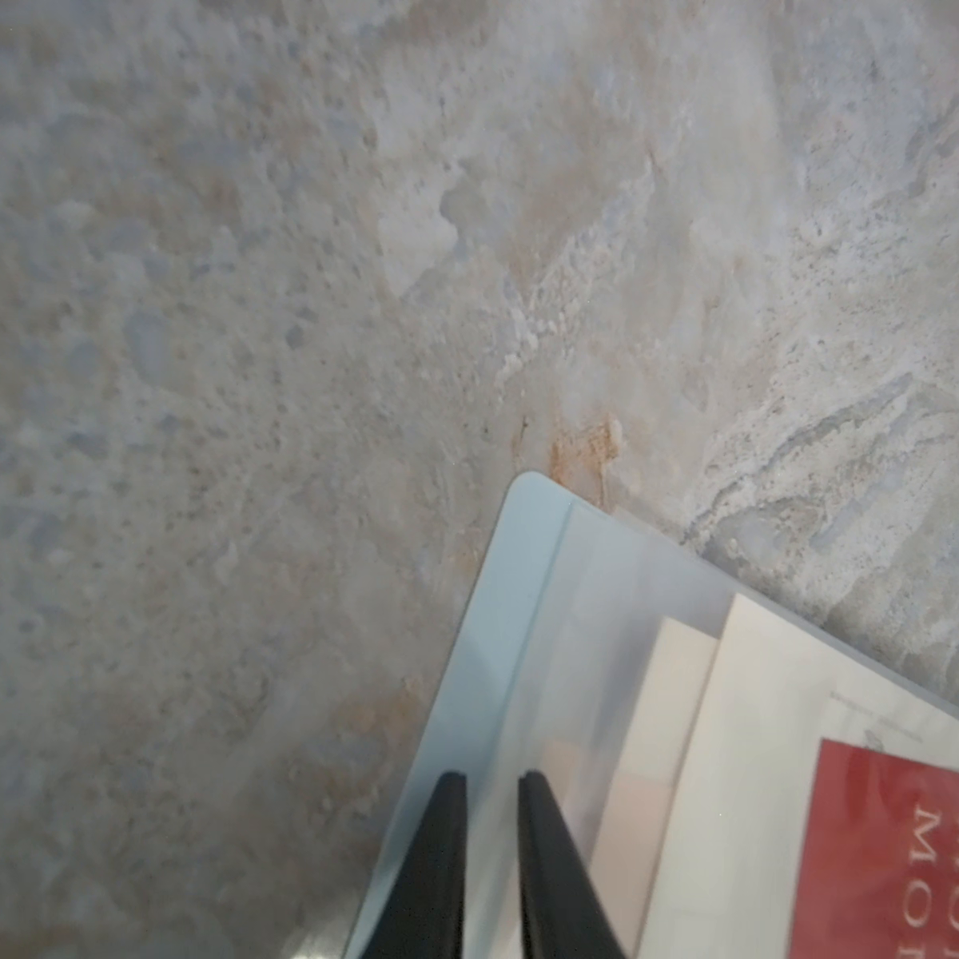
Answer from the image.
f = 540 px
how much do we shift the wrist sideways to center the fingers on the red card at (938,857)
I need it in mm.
127 mm right, more or less.

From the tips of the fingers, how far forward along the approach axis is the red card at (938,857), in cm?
Close to 3 cm.

